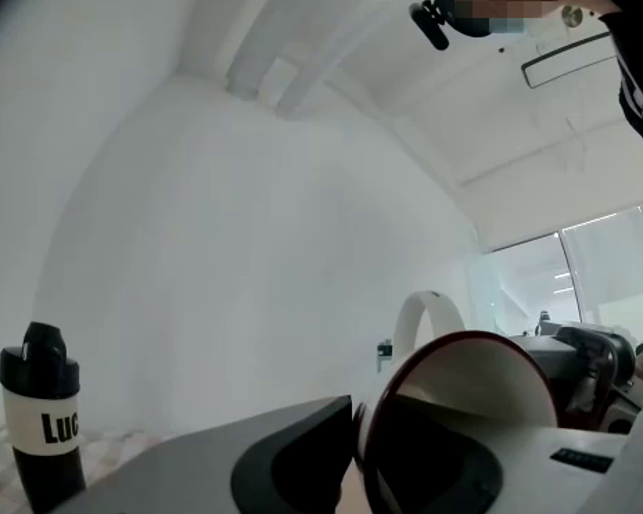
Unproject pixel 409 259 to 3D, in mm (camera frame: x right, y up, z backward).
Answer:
(451, -7, -1014)

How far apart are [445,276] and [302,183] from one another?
3.448 feet

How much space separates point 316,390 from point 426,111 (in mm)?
2554

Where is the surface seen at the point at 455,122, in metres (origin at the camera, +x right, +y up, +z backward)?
(1.364, 1.537, -1.825)

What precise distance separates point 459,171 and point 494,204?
2.058ft

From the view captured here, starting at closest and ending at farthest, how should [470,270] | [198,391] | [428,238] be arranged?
[198,391] → [428,238] → [470,270]

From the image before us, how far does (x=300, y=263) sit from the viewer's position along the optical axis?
0.667m

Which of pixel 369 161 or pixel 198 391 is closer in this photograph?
pixel 198 391

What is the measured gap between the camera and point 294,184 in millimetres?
762

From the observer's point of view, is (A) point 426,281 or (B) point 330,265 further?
(A) point 426,281

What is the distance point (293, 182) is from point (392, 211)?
0.576 meters

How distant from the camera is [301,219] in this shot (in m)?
0.728

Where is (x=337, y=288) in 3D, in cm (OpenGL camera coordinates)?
(5.3, -10.9, -71.0)

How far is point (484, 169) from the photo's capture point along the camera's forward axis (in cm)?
216.3

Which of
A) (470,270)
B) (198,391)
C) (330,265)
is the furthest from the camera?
(470,270)

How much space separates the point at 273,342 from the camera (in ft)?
1.767

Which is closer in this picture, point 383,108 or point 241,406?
point 241,406

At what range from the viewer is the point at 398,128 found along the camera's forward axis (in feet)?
5.917

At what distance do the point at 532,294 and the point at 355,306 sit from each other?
299.9 centimetres

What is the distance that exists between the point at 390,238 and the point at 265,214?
0.596 m

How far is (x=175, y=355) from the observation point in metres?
0.410

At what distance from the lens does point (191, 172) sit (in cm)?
57.3

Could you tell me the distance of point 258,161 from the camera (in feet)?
2.331
